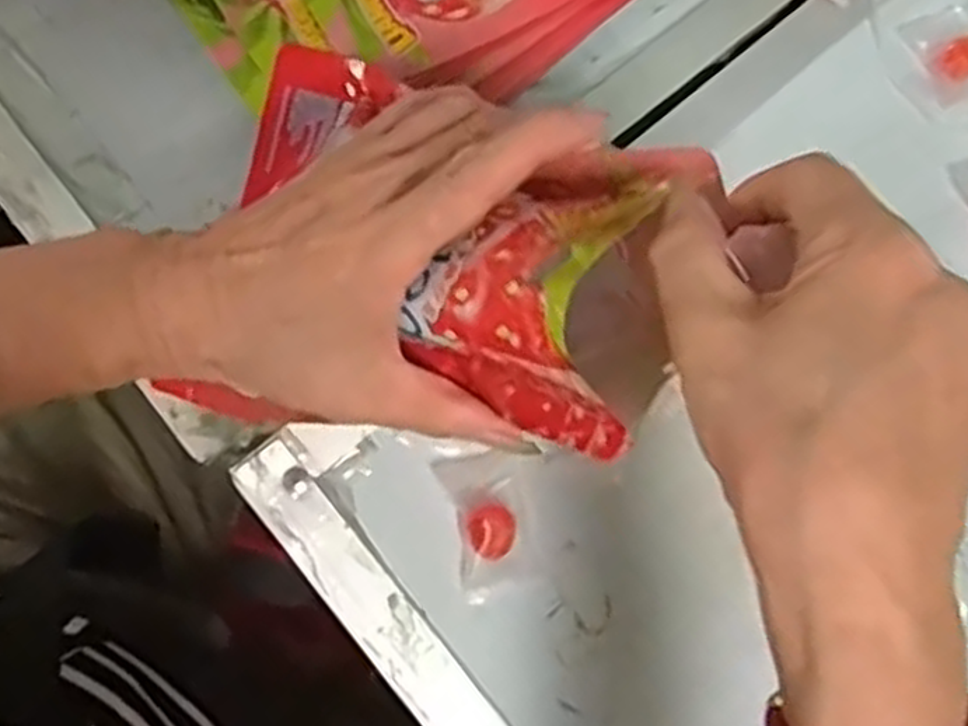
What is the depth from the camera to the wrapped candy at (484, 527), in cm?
38.9
